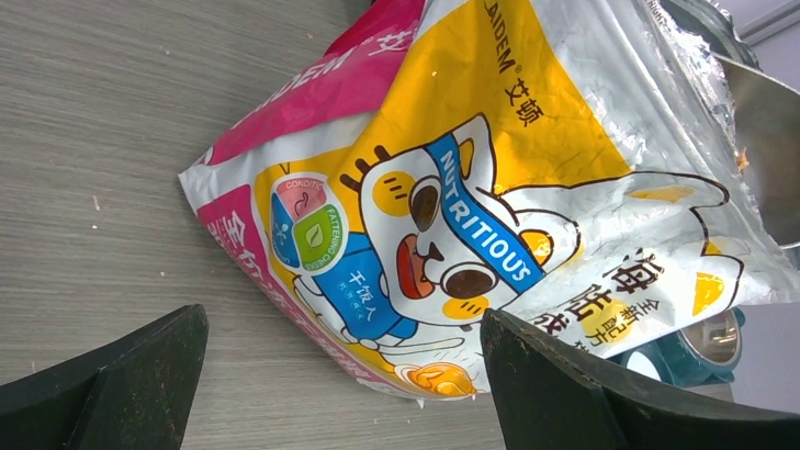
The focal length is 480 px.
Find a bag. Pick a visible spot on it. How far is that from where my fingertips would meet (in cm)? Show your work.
Where the fingertips would meet: at (341, 318), depth ≈ 14.9 cm
Bag: at (485, 167), depth ≈ 18.2 cm
Forward = object depth - fingertip depth = 18.2 - 14.9 = 3.3 cm
Right of the fingertips ≈ 5.5 cm
Down from the fingertips ≈ -5.4 cm
Distance = √(forward² + right² + down²) = √(3.3² + 5.5² + (-5.4)²) = 8.4 cm
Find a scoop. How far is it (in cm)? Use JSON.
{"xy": [776, 114], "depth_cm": 23.2}
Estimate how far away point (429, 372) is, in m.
0.294
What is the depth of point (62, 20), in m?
0.353
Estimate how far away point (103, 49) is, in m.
0.363
